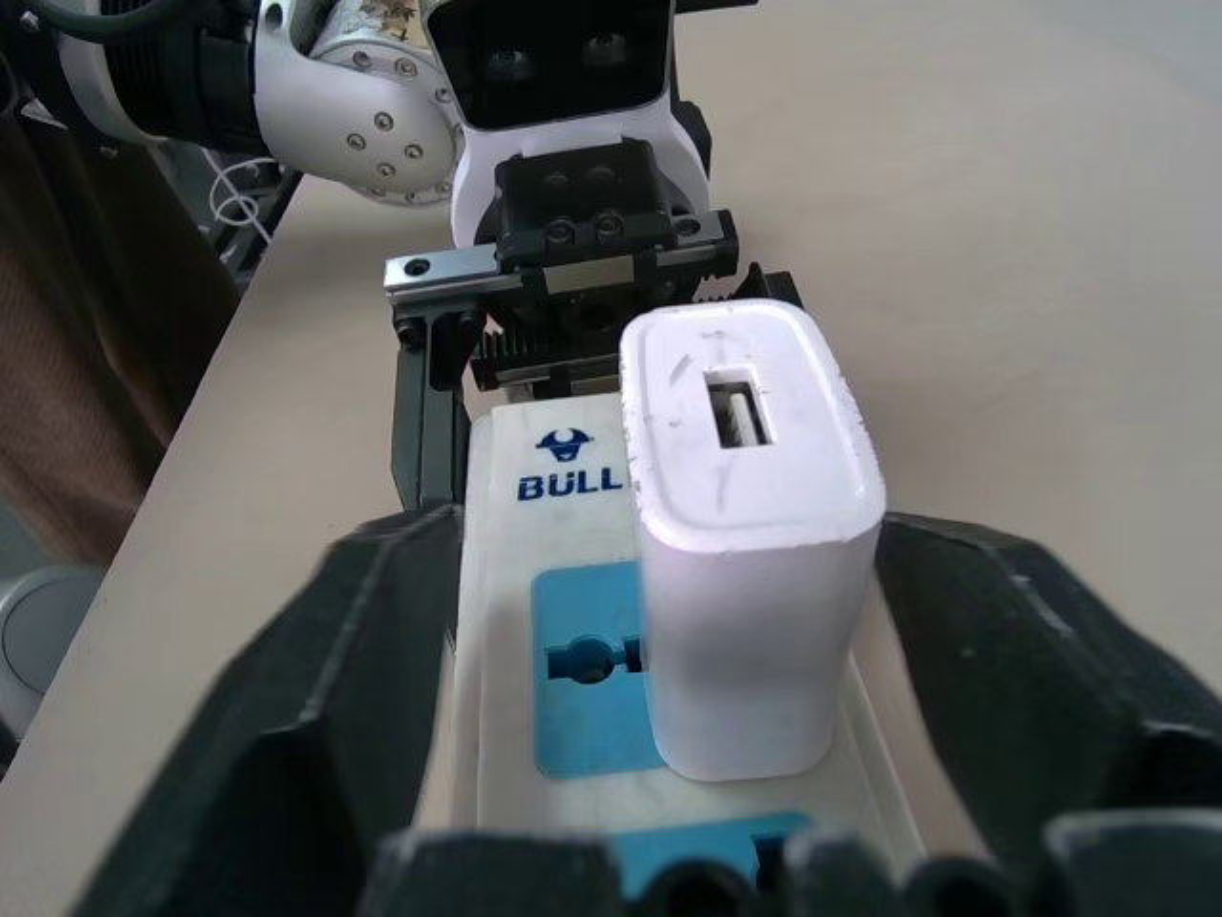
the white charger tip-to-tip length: 2.4 inches
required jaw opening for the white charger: 0.9 inches
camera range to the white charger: 3.0 inches
